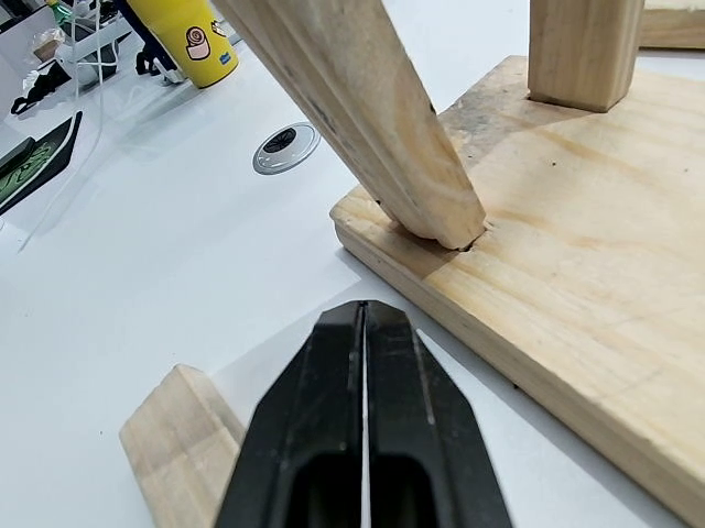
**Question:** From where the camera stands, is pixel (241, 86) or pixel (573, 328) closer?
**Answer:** pixel (573, 328)

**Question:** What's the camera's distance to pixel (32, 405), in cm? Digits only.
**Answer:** 20.0

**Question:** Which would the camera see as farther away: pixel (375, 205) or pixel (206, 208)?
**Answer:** pixel (206, 208)

